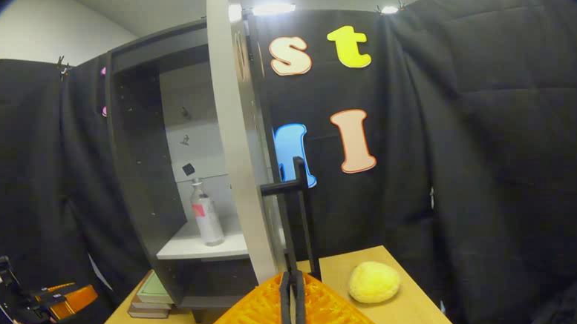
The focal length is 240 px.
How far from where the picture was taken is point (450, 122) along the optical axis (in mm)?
746

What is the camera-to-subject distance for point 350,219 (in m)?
0.985

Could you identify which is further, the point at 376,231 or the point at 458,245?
the point at 376,231

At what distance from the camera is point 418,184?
2.978 feet

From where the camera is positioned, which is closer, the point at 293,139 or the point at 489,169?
the point at 489,169

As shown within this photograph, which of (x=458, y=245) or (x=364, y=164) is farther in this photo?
(x=364, y=164)

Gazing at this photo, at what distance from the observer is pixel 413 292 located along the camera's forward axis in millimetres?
571

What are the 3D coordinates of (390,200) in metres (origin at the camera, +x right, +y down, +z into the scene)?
(0.461, 0.192, 0.982)

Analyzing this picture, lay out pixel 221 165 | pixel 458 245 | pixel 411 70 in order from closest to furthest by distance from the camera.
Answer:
pixel 221 165 → pixel 458 245 → pixel 411 70

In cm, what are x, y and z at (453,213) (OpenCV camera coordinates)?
(64.0, 21.7, 73.8)

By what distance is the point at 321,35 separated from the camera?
38.98 inches

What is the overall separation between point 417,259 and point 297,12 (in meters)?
1.497

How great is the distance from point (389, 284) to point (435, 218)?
1.449 feet

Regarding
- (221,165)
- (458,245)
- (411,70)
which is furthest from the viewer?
(411,70)

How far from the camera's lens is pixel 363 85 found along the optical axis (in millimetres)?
994

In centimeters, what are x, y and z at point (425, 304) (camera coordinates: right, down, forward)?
(41.3, 47.5, 49.5)

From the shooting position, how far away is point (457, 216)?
0.721 m

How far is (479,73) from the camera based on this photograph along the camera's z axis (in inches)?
23.26

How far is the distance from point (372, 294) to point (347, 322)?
2.120 feet

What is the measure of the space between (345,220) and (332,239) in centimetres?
11.4

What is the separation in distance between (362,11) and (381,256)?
1.373 metres

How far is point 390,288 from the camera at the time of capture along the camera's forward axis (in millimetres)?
556

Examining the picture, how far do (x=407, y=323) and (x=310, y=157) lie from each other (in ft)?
2.539
